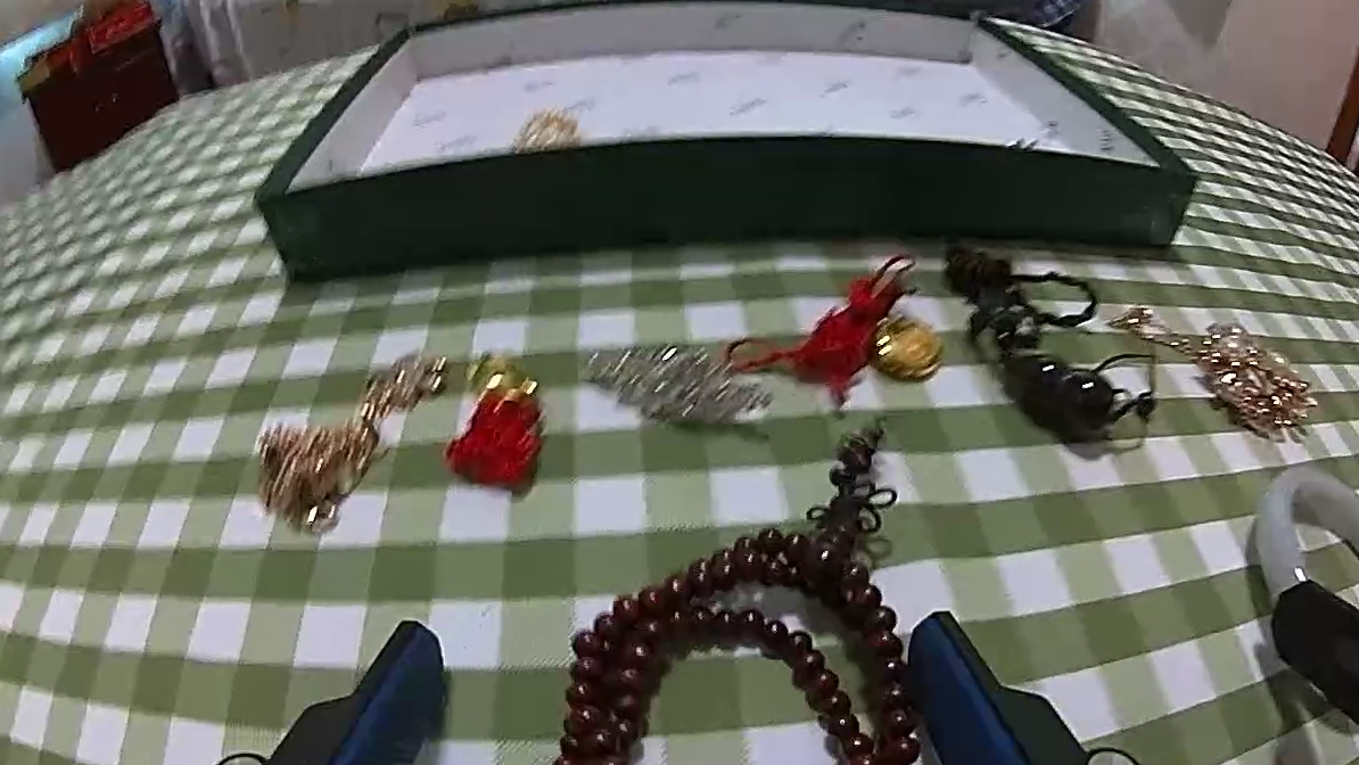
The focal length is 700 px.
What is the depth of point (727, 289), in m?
0.192
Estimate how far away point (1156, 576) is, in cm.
12.7
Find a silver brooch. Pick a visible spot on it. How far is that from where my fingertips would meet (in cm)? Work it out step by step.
Where the fingertips would meet: at (676, 628), depth: about 13.1 cm
Silver brooch: at (670, 383), depth: about 16.2 cm
Ahead = object depth - fingertip depth = 16.2 - 13.1 = 3.1 cm
Right of the fingertips: about -0.1 cm
Down from the fingertips: about -5.0 cm
Straight-line distance = sqrt(ahead^2 + right^2 + down^2) = sqrt(3.1^2 + (-0.1)^2 + (-5.0)^2) = 5.9 cm
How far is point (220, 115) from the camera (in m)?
0.352
